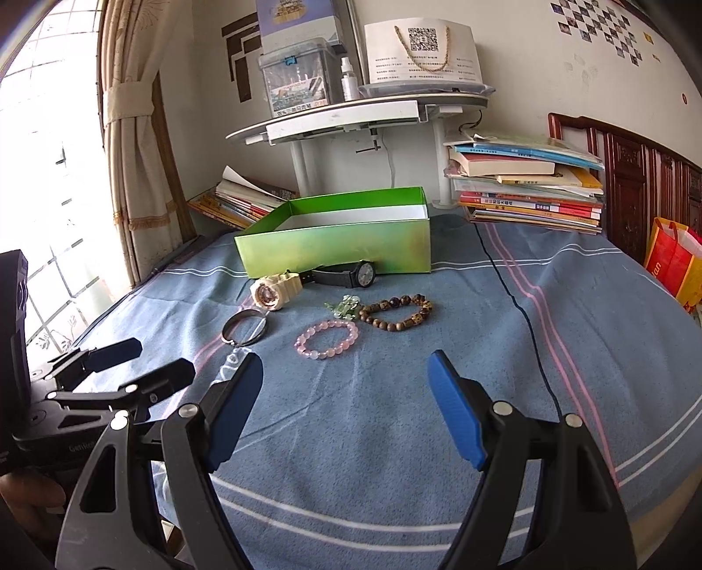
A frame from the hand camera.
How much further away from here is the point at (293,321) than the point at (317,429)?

12.0 cm

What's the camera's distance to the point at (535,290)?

25.2 cm

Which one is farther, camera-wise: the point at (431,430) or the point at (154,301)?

the point at (154,301)

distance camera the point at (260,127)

38.7 cm

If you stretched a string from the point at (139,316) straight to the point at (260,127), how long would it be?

38.7 cm

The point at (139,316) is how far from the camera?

36.5 cm

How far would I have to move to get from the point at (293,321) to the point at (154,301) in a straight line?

31.0 cm

